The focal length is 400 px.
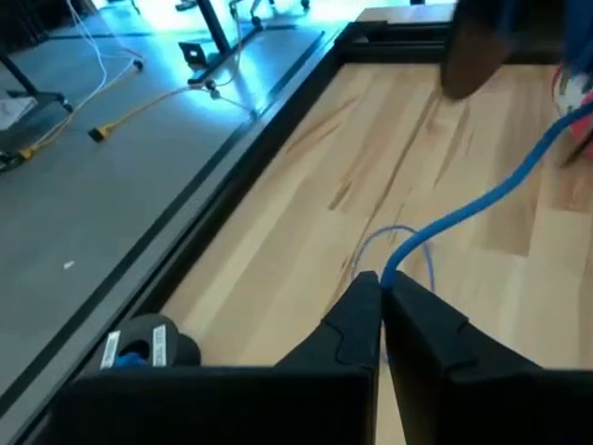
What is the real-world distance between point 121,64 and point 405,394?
363.3 cm

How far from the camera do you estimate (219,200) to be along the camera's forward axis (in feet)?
1.32

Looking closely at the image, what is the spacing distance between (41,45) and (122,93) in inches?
76.16

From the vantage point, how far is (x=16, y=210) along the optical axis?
223.0 cm

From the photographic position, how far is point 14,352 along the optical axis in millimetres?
1533

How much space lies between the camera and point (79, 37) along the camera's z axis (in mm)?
3984

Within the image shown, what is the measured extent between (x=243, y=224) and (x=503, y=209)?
0.24m

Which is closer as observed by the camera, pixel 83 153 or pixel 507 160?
pixel 507 160

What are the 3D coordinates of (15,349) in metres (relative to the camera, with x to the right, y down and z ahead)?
(-1.013, 0.461, 1.545)

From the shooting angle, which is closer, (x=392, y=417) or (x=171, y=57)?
(x=392, y=417)

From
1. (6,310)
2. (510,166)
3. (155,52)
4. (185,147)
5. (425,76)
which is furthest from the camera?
(155,52)

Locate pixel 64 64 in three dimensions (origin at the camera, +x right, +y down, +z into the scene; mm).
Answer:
(-1925, -1318, 3550)

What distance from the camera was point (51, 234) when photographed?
198.3cm

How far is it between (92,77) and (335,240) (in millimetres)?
3450

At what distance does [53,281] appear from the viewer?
1.75 meters

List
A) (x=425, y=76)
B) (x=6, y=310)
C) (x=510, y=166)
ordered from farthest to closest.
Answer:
(x=6, y=310) → (x=425, y=76) → (x=510, y=166)

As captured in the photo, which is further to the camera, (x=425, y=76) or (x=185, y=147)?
(x=185, y=147)

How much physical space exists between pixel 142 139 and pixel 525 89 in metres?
2.27

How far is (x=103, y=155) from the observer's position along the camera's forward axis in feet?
7.77

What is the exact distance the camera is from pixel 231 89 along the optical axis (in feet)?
8.11

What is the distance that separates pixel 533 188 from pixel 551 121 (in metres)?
0.10

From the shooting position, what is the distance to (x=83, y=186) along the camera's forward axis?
2.20 meters

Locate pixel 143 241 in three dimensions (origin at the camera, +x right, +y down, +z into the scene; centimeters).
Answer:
(-63.5, 8.2, 175.2)
